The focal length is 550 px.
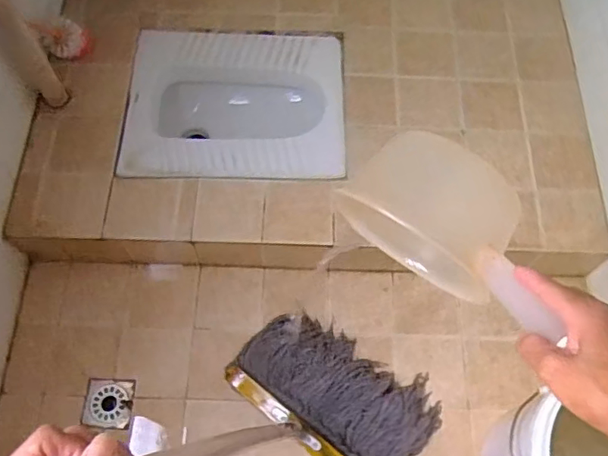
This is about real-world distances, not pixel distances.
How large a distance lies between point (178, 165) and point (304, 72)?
0.382m

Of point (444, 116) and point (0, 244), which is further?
point (444, 116)

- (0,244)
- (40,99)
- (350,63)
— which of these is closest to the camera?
(0,244)

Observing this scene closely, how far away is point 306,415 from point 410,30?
0.945 metres

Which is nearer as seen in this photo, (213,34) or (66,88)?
(66,88)

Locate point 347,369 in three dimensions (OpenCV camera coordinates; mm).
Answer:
(92, 301, 1163)

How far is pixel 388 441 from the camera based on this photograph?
42.92 inches

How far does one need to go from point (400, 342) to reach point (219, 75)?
2.545 ft

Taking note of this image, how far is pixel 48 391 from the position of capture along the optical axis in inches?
43.83

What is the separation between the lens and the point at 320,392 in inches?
45.06

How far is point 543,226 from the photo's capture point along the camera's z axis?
1170 millimetres

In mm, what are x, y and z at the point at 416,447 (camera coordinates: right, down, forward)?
(226, 442, 1100)

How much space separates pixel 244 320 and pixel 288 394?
0.187 m

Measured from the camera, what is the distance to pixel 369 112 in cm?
127.7

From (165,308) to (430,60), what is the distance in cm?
86.3

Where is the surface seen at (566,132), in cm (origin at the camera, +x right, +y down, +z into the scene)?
(59.8, -21.6, 124.1)

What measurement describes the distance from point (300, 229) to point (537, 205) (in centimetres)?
51.6

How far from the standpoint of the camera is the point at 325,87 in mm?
1289

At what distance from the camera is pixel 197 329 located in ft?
3.912

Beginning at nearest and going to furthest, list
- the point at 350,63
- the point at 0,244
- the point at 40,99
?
the point at 0,244 < the point at 40,99 < the point at 350,63

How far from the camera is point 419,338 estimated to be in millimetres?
1222

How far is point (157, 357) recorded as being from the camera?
1.182 m
